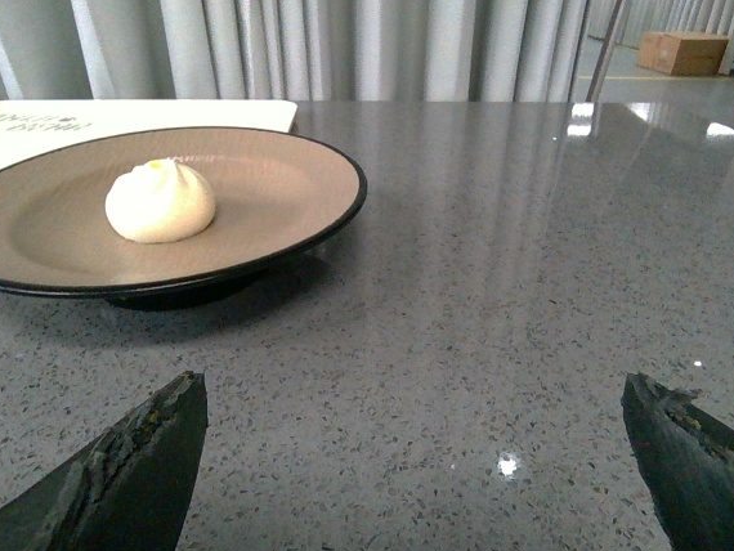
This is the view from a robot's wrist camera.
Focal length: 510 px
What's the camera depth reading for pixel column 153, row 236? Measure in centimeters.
27.5 centimeters
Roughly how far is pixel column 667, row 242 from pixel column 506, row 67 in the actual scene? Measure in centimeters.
43.6 centimeters
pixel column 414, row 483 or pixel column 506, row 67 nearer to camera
Pixel column 414, row 483
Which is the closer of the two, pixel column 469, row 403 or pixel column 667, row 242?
Pixel column 469, row 403
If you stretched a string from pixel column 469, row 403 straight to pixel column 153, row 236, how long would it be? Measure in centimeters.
18.5 centimeters
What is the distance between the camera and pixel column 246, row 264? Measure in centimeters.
22.0 centimeters
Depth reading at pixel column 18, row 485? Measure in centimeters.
17.9 centimeters
